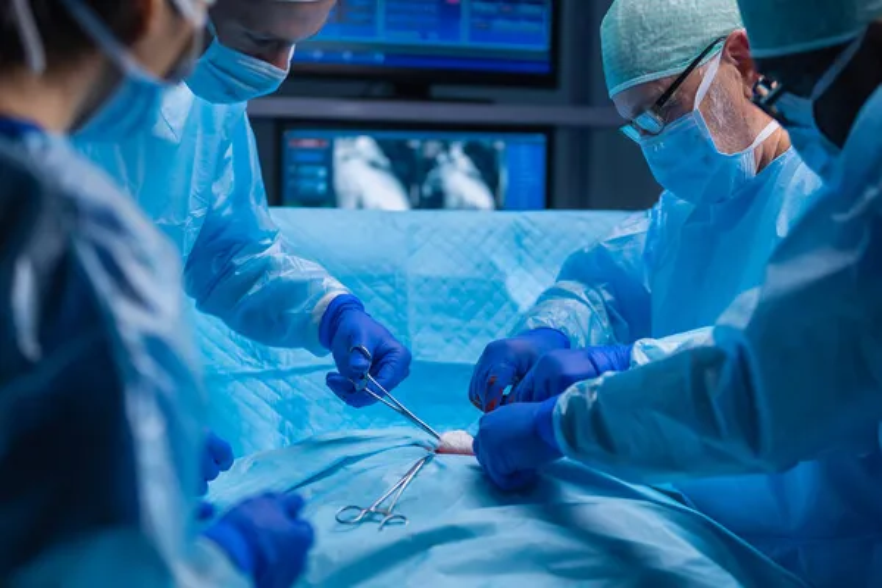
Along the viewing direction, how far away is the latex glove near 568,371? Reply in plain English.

I'd say 143 cm.

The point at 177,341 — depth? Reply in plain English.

The point at 177,341 sits about 94 cm away.

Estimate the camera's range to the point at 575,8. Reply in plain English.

Approximately 278 cm.

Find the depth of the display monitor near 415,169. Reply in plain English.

Somewhere near 259 cm.

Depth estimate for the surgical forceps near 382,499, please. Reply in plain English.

About 135 cm from the camera.

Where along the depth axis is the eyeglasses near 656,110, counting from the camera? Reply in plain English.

The camera is 154 cm from the eyeglasses near 656,110.

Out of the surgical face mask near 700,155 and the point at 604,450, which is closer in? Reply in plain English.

Going with the point at 604,450.

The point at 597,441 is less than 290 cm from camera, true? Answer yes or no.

yes

